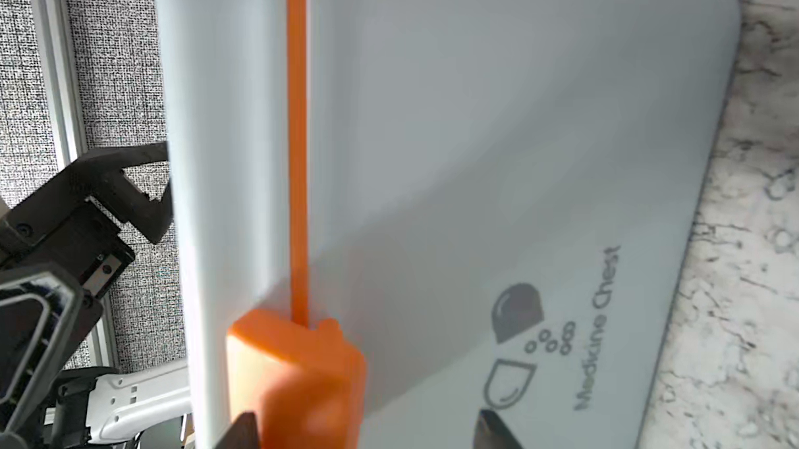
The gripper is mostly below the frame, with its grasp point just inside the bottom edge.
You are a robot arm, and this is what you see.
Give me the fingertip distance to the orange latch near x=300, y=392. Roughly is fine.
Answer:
2 cm
